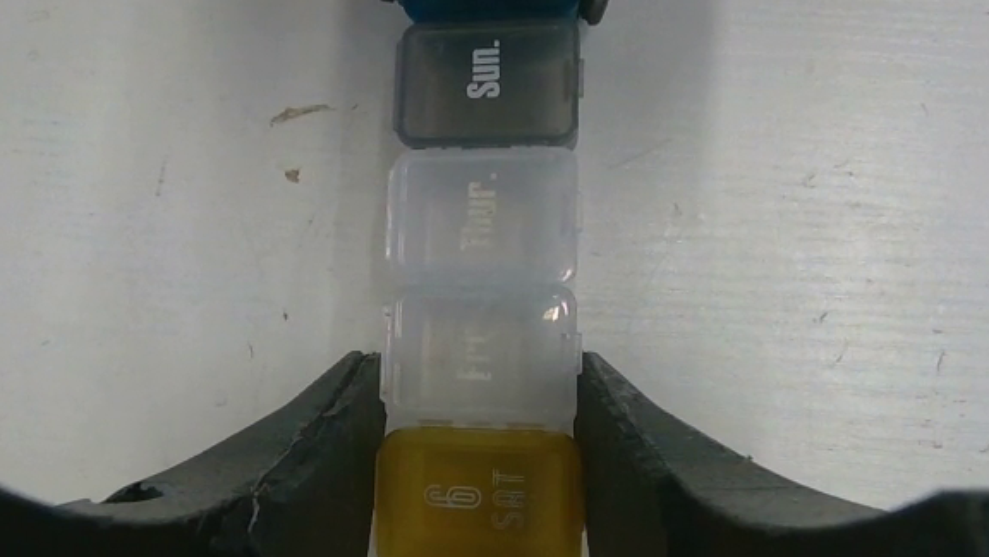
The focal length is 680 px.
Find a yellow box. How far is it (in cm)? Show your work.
Pixel: (474, 504)
Opposite edges: (376, 501), (580, 509)
Apparent size = √((580 − 376)² + (509 − 501)²) = 204 px
Real size ≈ 4.0 cm
Depth = focal length × real size / apparent size = 680 × 4.0 / 204 = 13.3 cm
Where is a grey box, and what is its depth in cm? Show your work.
Pixel: (498, 83)
Opposite edges: (397, 85), (578, 83)
Apparent size = √((578 − 397)² + (85 − 83)²) = 181 px
Real size ≈ 3.8 cm
Depth = focal length × real size / apparent size = 680 × 3.8 / 181 = 14.3 cm
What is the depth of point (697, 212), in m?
0.154
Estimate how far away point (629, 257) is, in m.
0.155
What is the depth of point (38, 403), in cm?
17.2
